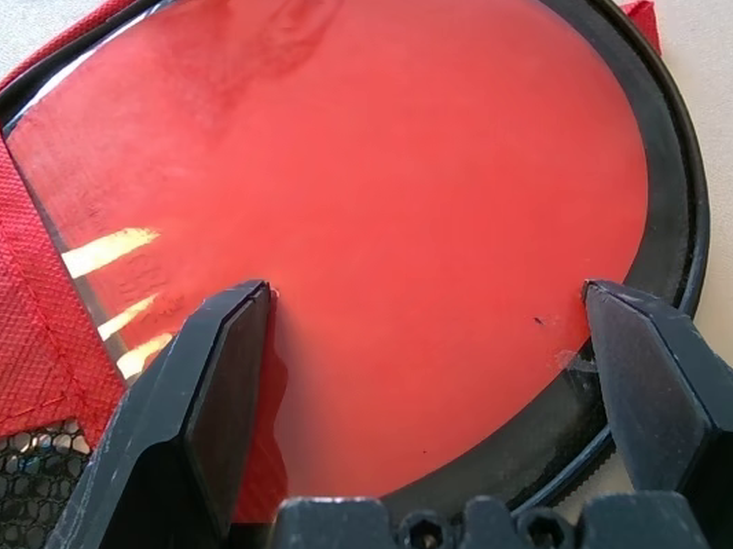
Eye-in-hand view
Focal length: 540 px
What's the distance to the spot at x=338, y=351 from the camera position? Answer: 4.7 in.
Which of the spot at x=213, y=486 and the spot at x=266, y=432 is at the front, depth-wise? Answer: The spot at x=213, y=486.
Taking depth into account, what's the distance between the spot at x=213, y=486 and the spot at x=338, y=351? Answer: 1.7 in.
Compute the depth of the spot at x=685, y=461 in camera coordinates. Answer: 3.0 in.
